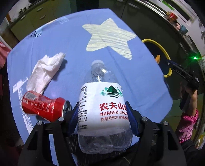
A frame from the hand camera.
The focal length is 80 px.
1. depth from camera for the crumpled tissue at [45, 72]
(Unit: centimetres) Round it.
17
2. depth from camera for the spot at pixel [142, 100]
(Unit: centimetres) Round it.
20
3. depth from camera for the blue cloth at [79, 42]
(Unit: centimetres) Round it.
22
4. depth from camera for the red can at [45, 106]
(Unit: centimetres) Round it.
12
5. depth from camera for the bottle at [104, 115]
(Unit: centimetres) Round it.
7
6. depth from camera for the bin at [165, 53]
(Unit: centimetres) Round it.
34
